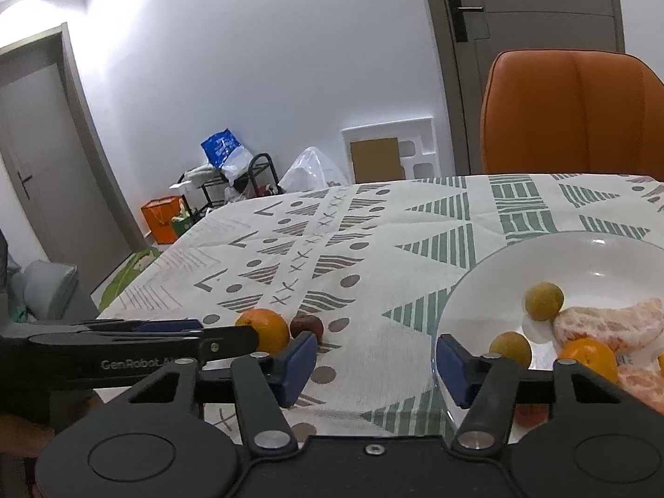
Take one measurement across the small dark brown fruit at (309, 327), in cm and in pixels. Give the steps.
Real span ≈ 2.6 cm
Edges: (290, 323), (323, 331)
Span in the image = sqrt((323 - 290)^2 + (331 - 323)^2) = 34 px
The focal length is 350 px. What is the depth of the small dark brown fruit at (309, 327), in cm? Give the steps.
Depth = focal length * real span / span in the image = 350 * 2.6 / 34 = 26.8 cm
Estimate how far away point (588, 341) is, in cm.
16.2
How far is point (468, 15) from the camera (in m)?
1.218
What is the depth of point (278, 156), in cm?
186.6
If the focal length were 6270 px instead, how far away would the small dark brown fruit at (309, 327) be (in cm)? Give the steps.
Depth = focal length * real span / span in the image = 6270 * 2.6 / 34 = 479.5 cm
